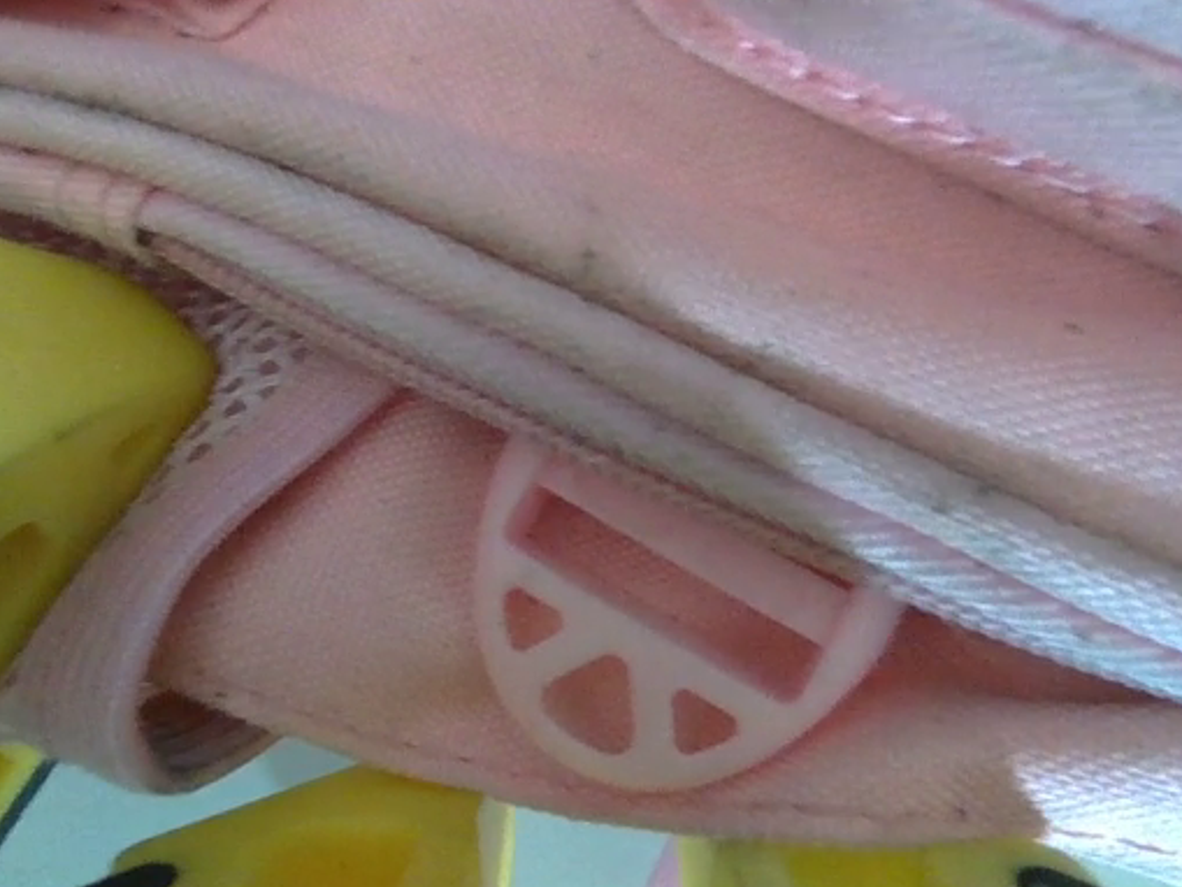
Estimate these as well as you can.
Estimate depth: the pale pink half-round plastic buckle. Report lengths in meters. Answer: 0.063 meters
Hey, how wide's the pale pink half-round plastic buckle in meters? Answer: 0.026 meters
